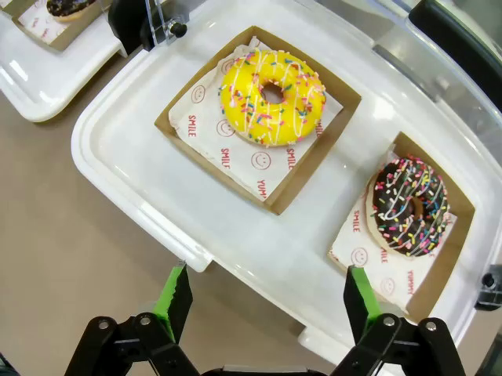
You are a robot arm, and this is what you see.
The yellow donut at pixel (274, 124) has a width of 9 cm.
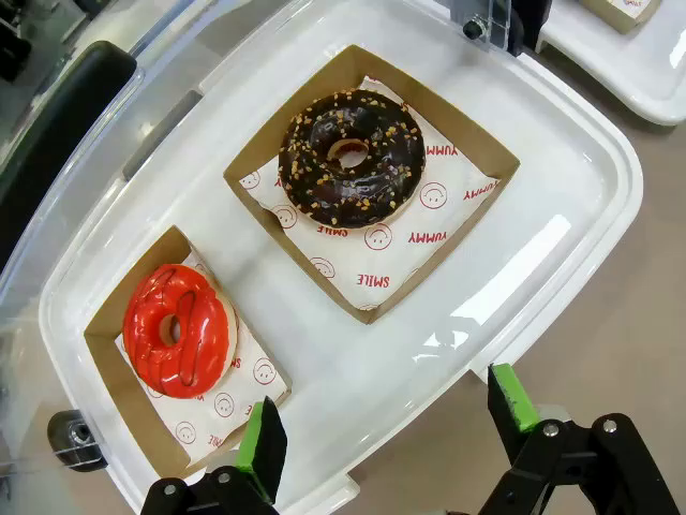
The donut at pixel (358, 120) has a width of 9 cm.
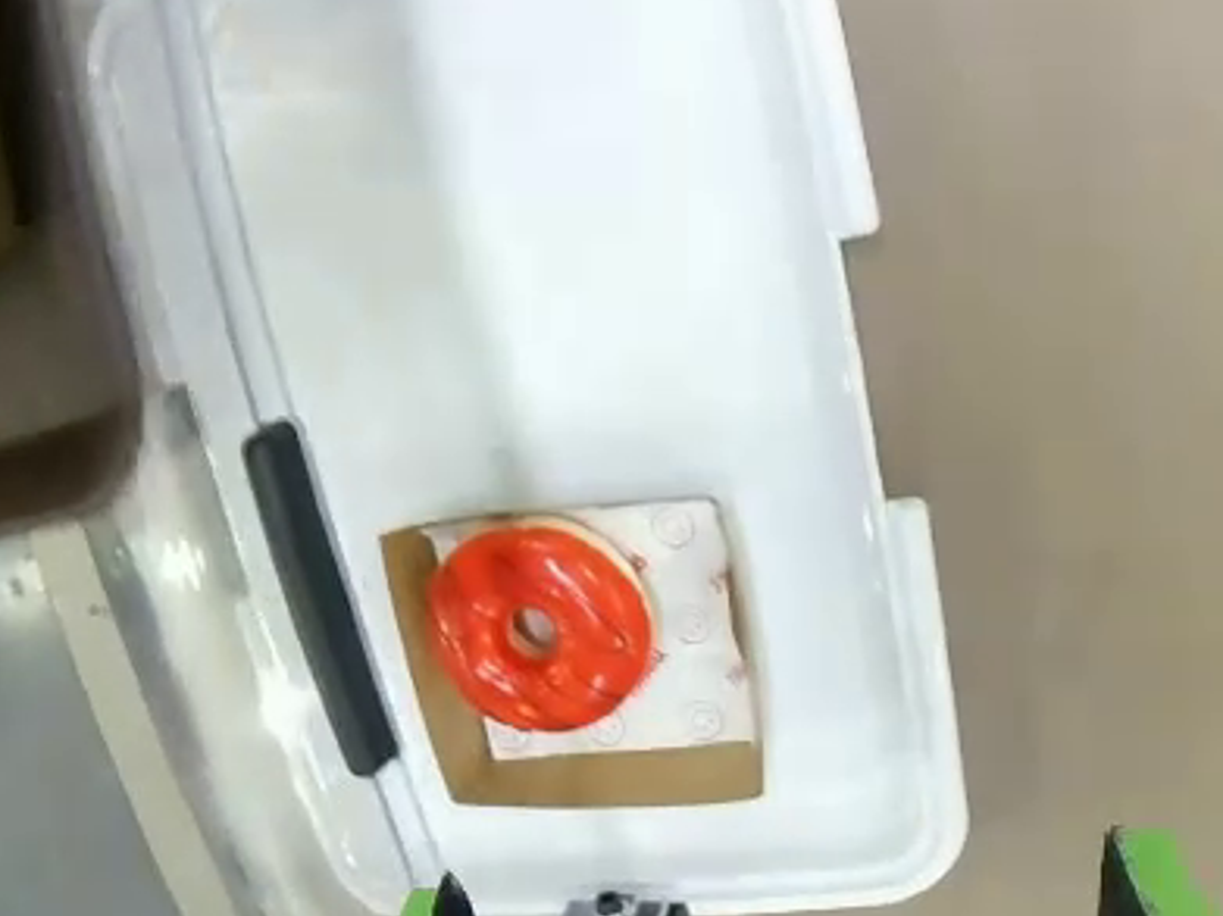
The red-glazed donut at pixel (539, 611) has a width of 8 cm.
